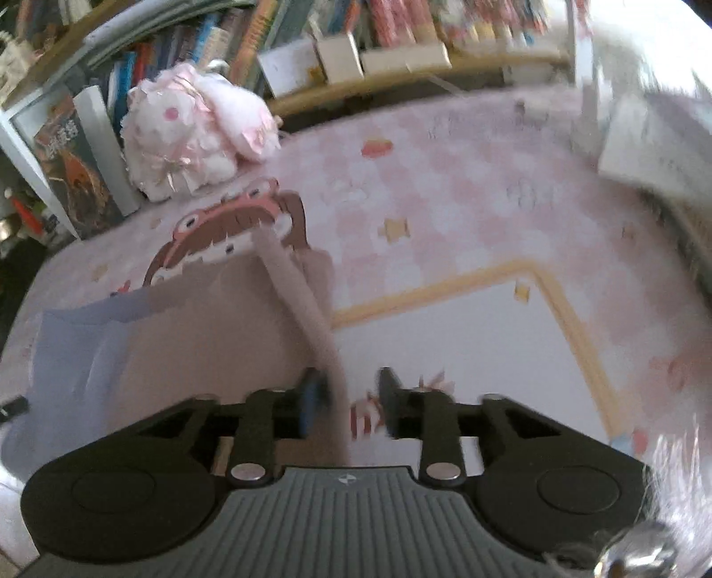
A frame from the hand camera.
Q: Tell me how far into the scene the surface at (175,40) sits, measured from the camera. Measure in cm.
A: Depth: 34.1 cm.
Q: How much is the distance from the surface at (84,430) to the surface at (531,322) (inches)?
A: Close to 12.9 in.
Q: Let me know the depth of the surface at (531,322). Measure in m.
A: Close to 0.184 m.
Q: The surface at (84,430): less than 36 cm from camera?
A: yes
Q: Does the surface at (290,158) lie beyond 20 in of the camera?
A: no
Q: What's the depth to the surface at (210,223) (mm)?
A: 346 mm from the camera.
